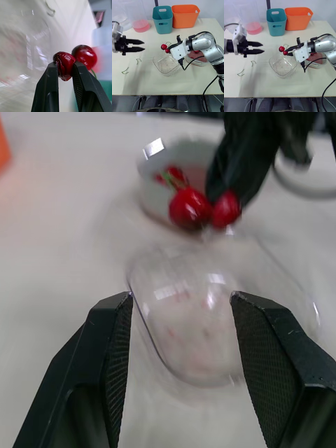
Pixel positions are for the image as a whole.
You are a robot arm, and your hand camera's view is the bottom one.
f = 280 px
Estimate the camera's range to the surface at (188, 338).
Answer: Around 11.8 in
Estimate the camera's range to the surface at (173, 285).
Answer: Around 13.4 in
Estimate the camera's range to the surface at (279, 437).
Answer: Around 2.5 in
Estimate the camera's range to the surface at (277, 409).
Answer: Around 2.6 in
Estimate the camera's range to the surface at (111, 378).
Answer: Around 2.4 in
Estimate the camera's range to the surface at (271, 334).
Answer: Around 2.7 in
